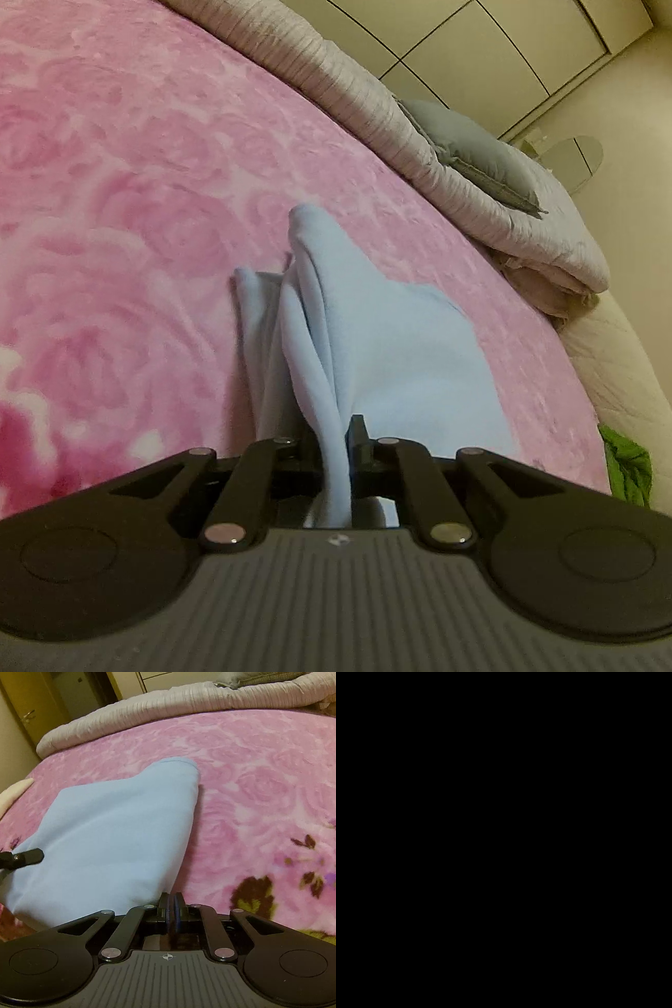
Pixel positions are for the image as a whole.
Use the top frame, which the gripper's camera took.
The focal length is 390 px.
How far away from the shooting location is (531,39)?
1.49 meters

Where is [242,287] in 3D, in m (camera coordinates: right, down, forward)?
(-0.055, -0.029, 0.218)

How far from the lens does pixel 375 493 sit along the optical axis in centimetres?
10.1

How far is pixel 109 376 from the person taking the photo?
136mm

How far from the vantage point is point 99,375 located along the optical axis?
0.13m

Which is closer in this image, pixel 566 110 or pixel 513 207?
pixel 513 207

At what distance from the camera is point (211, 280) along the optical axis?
0.701 feet

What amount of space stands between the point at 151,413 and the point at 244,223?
0.565 ft

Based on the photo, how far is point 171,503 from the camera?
0.07 meters

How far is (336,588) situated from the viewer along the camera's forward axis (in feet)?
0.16

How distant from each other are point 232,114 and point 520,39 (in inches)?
85.81

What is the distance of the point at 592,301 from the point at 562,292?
0.501ft

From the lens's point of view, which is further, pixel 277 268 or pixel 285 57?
pixel 285 57

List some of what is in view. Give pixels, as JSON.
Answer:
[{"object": "blue garment", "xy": [398, 362]}]

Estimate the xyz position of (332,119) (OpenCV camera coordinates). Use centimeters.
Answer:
(-0.8, -42.9, 66.9)

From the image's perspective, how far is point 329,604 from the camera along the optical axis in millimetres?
44

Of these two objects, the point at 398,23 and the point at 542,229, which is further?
the point at 398,23

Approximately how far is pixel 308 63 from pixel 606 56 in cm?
236.3
